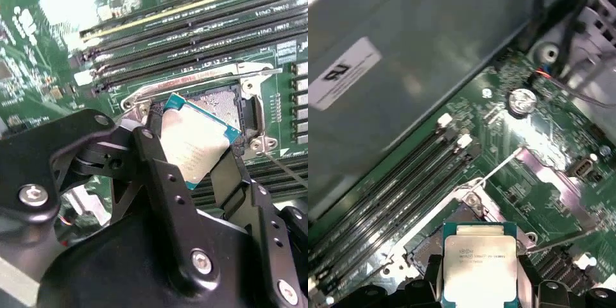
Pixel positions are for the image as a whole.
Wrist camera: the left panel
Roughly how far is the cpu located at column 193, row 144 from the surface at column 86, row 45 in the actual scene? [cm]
roughly 8.7 cm
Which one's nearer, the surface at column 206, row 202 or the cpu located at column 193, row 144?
It's the cpu located at column 193, row 144.
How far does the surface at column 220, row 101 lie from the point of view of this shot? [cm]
16.8 cm.
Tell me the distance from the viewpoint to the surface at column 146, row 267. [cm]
Around 6.2 cm.
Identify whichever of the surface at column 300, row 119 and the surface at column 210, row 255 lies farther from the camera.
The more distant is the surface at column 300, row 119.
